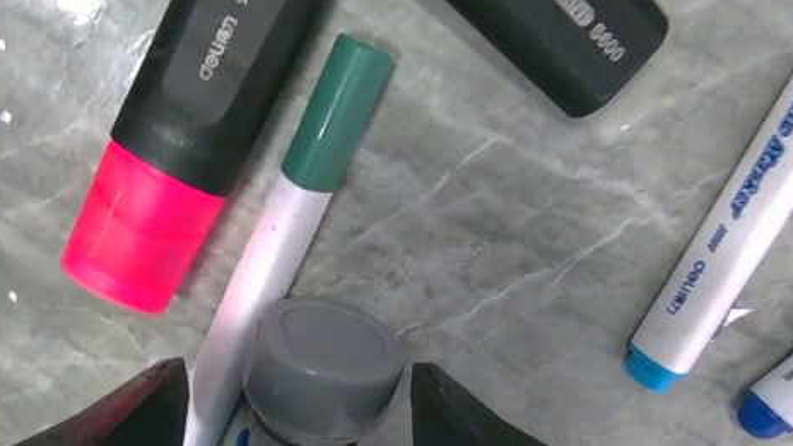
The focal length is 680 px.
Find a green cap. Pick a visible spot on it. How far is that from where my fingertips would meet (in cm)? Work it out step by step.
Where the fingertips would meet: pixel (295, 379), depth ≈ 14.9 cm
Green cap: pixel (358, 72), depth ≈ 13.2 cm
Forward = object depth − fingertip depth = 13.2 − 14.9 = -1.7 cm
Right of the fingertips ≈ 1.3 cm
Down from the fingertips ≈ -6.2 cm
Distance = √(forward² + right² + down²) = √((-1.7)² + 1.3² + (-6.2)²) = 6.6 cm
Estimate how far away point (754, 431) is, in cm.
14.6
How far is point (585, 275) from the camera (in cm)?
14.8
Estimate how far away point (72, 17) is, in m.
0.142
